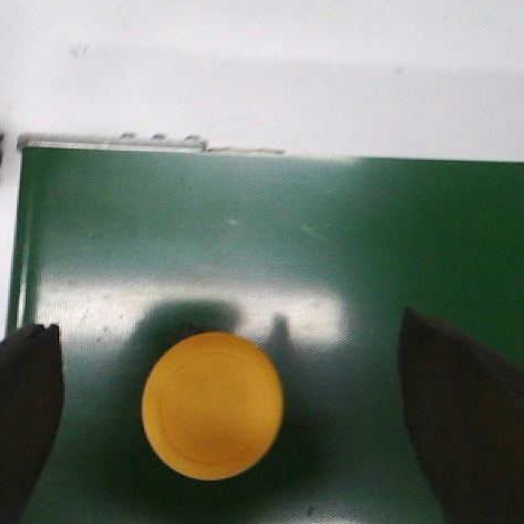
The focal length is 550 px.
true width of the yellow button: 1.5 inches.
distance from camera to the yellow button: 5.8 inches.
